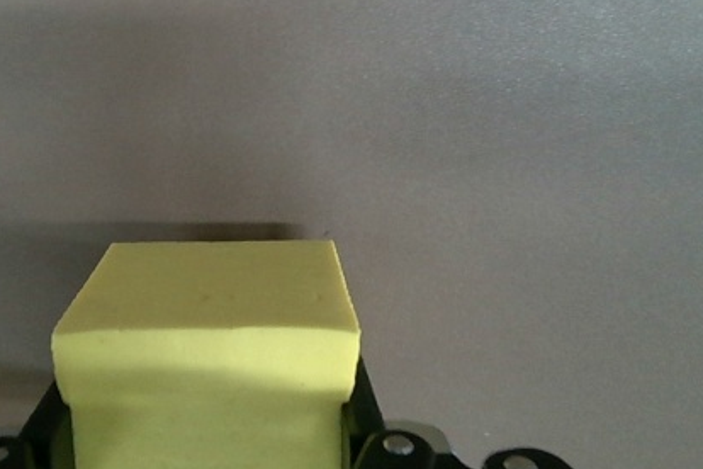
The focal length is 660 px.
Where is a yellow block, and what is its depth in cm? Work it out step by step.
Pixel: (206, 355)
Endpoints: (63, 395), (348, 395)
Size in pixels = 348 - 63 = 285 px
True size: about 5.7 cm
Distance = focal length * true size / size in pixels = 660 * 5.7 / 285 = 13.2 cm
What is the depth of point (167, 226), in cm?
20.8
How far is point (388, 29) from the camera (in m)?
0.194
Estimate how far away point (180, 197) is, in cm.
20.6
